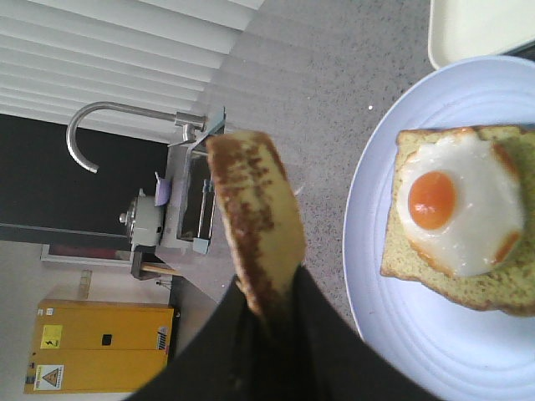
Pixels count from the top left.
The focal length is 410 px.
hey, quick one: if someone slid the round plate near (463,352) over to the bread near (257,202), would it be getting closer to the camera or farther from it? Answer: closer
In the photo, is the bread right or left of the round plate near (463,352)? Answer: left
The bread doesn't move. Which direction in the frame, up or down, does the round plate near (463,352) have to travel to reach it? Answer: up
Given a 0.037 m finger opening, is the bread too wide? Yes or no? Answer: No
